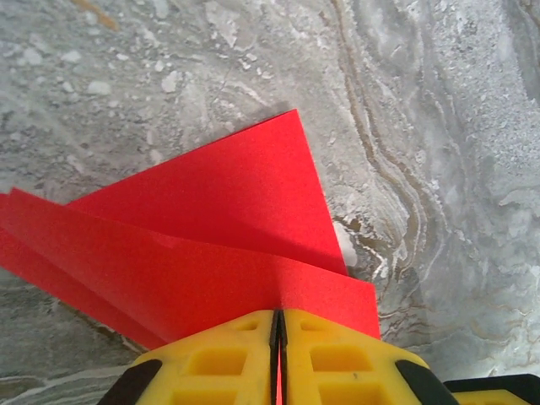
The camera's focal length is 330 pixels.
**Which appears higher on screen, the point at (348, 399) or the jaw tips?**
The jaw tips

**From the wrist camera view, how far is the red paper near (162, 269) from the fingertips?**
About 3.8 centimetres

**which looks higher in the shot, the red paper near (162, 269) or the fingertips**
The red paper near (162, 269)

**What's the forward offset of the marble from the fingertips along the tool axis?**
About 6.1 centimetres

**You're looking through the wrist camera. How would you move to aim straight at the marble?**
5.1 centimetres to the right, then 5.6 centimetres up

